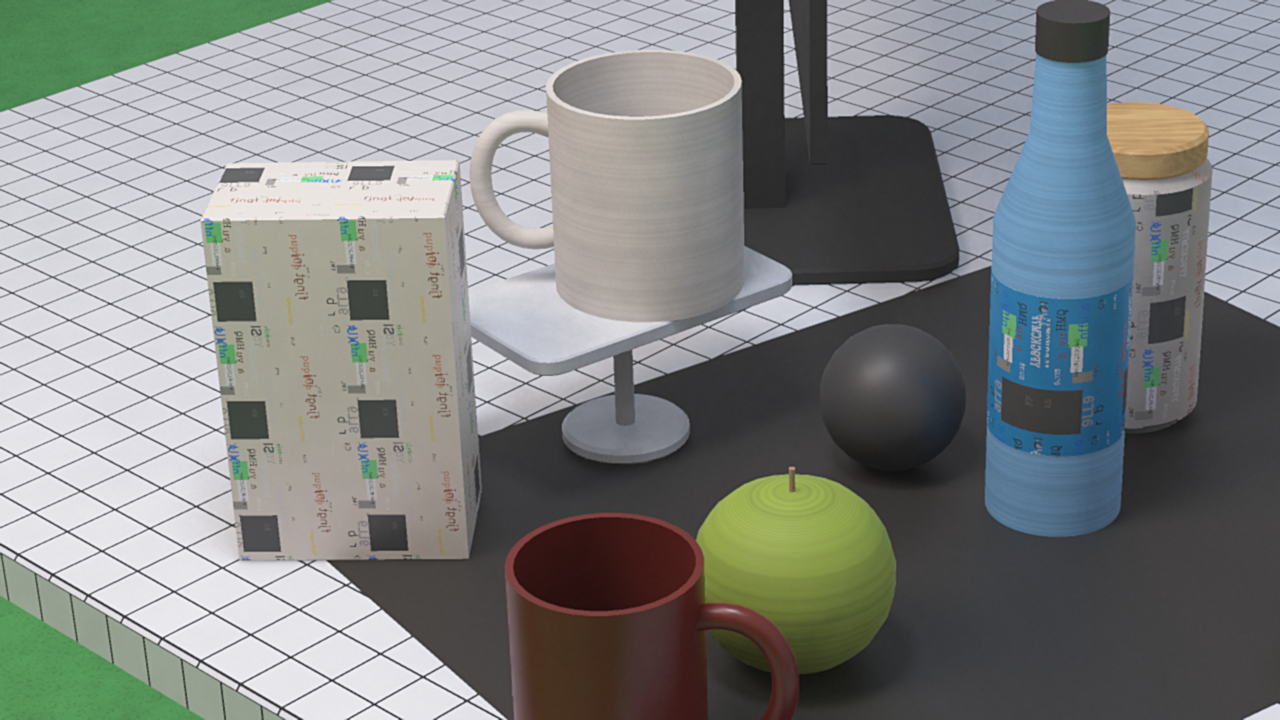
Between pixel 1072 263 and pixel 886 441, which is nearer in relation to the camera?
pixel 1072 263

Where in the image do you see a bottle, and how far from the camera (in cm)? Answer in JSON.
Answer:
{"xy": [1061, 296], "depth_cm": 111.8}

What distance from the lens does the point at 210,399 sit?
131.6 centimetres

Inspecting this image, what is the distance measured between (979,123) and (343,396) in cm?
59.9

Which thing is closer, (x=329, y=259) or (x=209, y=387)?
(x=329, y=259)

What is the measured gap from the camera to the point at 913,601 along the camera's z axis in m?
1.13

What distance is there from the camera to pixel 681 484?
122.3 cm

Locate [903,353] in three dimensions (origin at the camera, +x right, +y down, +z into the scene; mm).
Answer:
(118, -3, 1194)

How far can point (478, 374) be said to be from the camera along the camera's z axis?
1.33 metres

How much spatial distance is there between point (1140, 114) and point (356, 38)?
703 mm

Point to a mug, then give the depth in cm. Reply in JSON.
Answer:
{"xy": [634, 184], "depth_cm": 116.8}

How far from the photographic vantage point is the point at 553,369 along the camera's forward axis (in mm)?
1169

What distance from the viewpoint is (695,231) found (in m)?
1.18

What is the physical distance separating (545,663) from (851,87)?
0.77 meters

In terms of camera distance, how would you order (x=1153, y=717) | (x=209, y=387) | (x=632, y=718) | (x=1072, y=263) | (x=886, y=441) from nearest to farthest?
(x=632, y=718) < (x=1153, y=717) < (x=1072, y=263) < (x=886, y=441) < (x=209, y=387)

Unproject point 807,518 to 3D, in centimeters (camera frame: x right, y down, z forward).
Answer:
(6.5, 6.2, 104.5)

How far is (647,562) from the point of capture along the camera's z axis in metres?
1.02

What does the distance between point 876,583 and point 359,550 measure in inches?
9.67

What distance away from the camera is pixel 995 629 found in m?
1.10
